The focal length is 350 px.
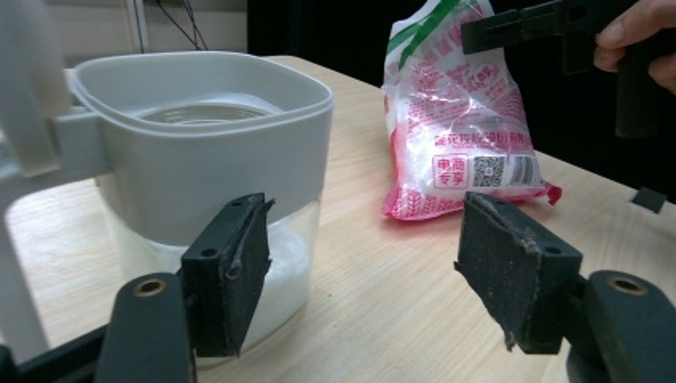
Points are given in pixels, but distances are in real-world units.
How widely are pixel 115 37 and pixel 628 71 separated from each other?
1.760 meters

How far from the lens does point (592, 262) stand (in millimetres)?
230

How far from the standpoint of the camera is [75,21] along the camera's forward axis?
4.407 feet

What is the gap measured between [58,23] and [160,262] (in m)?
1.720

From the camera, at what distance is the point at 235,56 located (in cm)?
14.4

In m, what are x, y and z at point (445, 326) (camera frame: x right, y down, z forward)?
(0.053, 0.067, 0.171)

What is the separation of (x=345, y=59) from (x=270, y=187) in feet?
4.190

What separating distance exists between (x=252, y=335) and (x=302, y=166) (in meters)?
0.080

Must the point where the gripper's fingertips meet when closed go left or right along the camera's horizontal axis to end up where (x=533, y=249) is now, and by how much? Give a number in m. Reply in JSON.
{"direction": "right", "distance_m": 0.031}

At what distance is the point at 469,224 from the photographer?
0.096 metres

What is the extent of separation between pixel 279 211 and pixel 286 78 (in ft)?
0.188

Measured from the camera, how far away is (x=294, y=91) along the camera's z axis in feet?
0.449

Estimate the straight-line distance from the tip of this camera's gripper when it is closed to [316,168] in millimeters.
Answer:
24

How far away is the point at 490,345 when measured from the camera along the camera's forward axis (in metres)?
0.165

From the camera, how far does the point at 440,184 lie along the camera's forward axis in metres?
0.235

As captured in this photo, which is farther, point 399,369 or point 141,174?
point 399,369

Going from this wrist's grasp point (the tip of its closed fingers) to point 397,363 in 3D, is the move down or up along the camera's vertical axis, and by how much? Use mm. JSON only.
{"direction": "down", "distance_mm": 68}

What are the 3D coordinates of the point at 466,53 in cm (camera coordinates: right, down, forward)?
(9.4, -10.2, 25.3)

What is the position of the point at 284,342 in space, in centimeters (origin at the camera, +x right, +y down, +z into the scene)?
(-2.4, 6.6, 15.2)

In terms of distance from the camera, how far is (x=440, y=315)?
0.177 metres

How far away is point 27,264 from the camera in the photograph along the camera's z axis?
170 mm

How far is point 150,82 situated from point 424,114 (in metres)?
0.195

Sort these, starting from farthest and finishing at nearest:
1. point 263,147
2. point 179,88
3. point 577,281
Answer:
point 179,88, point 263,147, point 577,281

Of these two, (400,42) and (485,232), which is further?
(400,42)

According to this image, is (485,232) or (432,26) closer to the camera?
(485,232)

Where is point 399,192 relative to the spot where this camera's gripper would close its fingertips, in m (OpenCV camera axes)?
(0.031, -0.007, 0.118)

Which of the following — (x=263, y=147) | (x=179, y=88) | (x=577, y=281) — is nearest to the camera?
(x=577, y=281)
